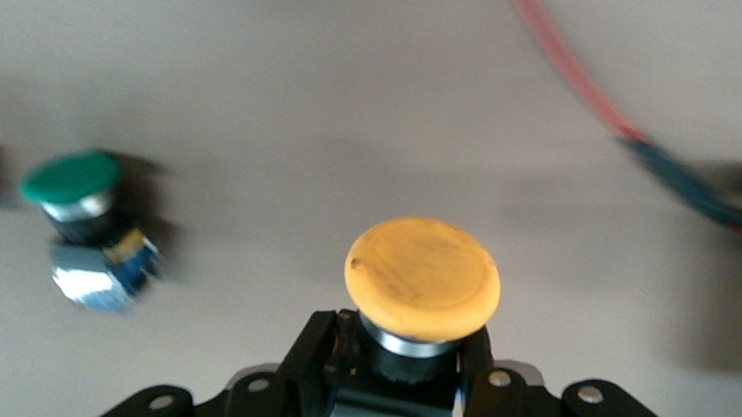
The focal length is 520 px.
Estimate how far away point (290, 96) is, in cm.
22.3
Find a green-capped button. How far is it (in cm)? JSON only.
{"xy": [73, 185], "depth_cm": 23.4}
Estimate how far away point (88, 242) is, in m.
0.25
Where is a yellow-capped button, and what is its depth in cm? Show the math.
Pixel: (422, 279)
Endpoints: (347, 260), (499, 298)
Span in the image = √((499 - 347)² + (298 - 260)²) = 157 px
Real span ≈ 3.8 cm
Distance from the camera = focal length × real span / span in the image = 520 × 3.8 / 157 = 12.6 cm
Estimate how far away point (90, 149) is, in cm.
25.6
